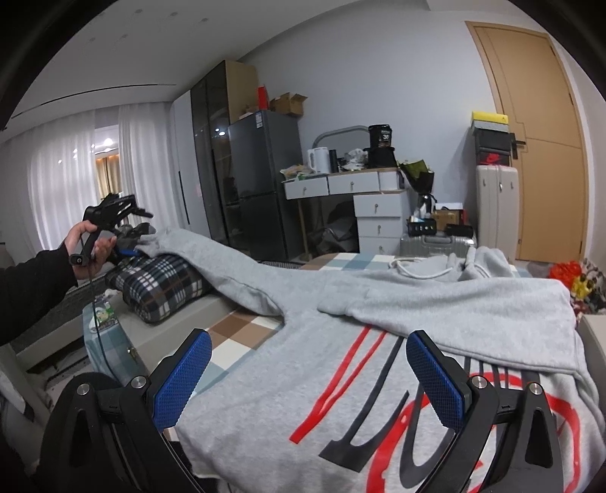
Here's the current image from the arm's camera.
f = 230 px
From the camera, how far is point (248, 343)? Roughly 41.3 centimeters from the viewpoint.
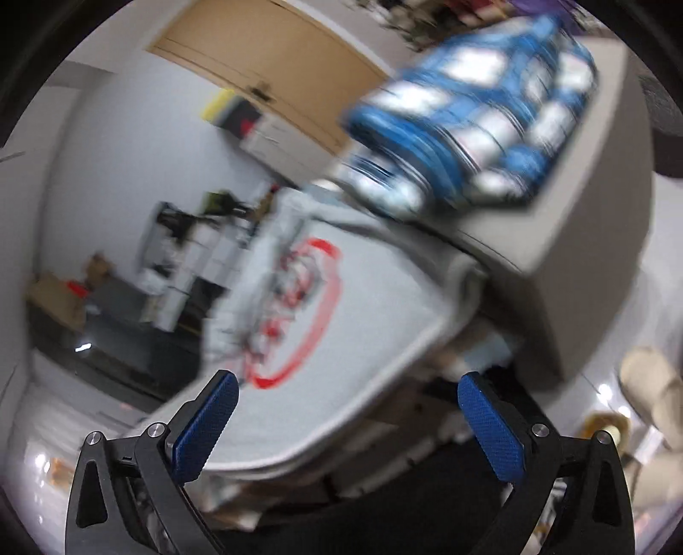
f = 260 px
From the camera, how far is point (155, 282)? Roughly 159.2 centimeters from the viewpoint.
